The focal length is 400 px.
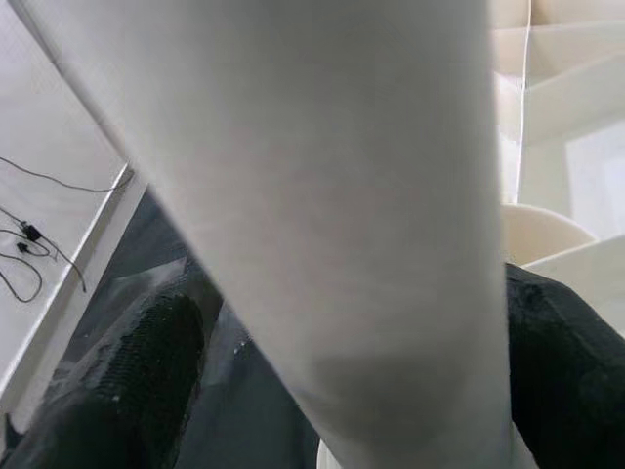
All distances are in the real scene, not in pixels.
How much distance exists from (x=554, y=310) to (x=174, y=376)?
67 mm

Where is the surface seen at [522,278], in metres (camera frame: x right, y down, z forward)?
(0.039, 0.010, 0.076)

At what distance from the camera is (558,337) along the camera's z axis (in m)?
0.064

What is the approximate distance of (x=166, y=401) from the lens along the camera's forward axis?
0.222ft

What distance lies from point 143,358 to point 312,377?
0.094 feet

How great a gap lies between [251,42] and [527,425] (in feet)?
0.246

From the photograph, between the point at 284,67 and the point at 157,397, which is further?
the point at 157,397

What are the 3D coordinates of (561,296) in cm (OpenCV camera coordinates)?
(4.3, 1.2, 7.0)

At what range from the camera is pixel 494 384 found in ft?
0.213

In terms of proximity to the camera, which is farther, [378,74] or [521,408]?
[521,408]

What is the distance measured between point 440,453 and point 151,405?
0.050 m

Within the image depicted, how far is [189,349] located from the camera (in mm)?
77

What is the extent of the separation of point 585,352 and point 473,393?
0.060 ft

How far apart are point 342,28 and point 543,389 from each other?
0.211 feet

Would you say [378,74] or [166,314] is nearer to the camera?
[378,74]

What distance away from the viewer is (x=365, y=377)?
0.060 m

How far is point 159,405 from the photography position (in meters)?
0.066

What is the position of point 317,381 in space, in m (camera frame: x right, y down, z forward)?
(0.000, 0.024, 0.063)

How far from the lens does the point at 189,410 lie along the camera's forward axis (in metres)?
0.077

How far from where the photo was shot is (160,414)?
66 mm

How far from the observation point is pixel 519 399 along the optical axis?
70mm
